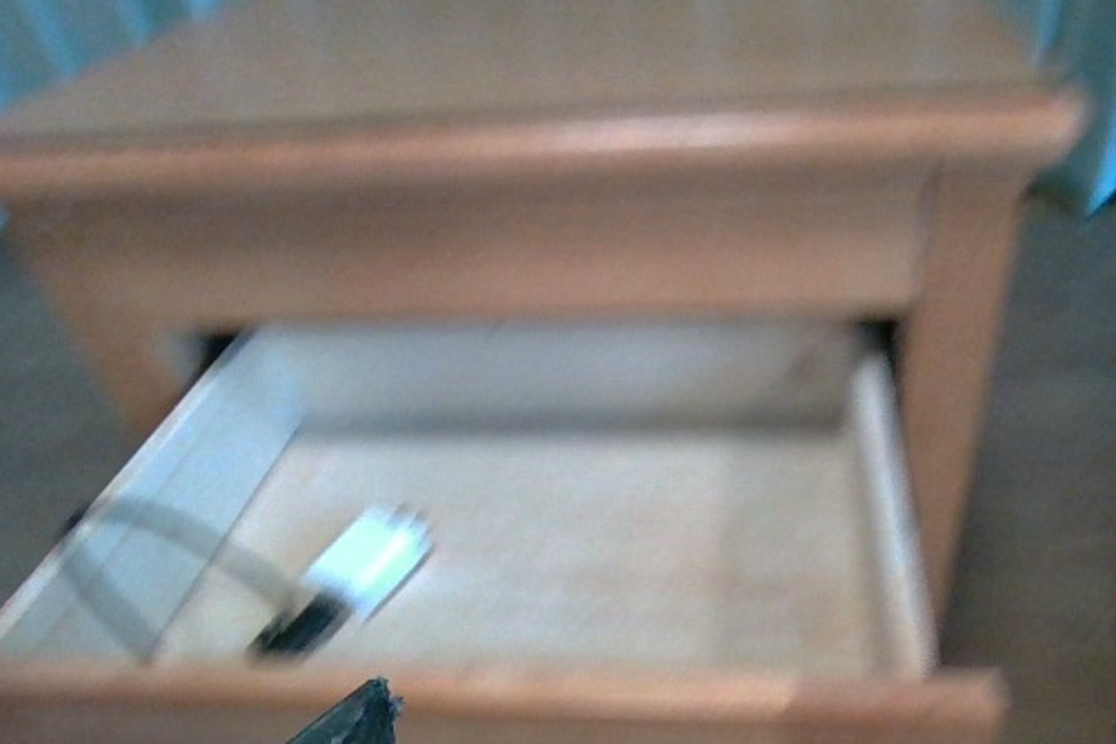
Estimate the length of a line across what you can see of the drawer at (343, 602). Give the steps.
Actual span: about 34.9 cm
Opposite edges: (23, 587), (933, 632)
Span in the image = sqrt((933 - 23)^2 + (632 - 587)^2) = 911 px
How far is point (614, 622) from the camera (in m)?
0.406
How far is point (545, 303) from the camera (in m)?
0.404
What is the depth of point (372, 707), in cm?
9.6
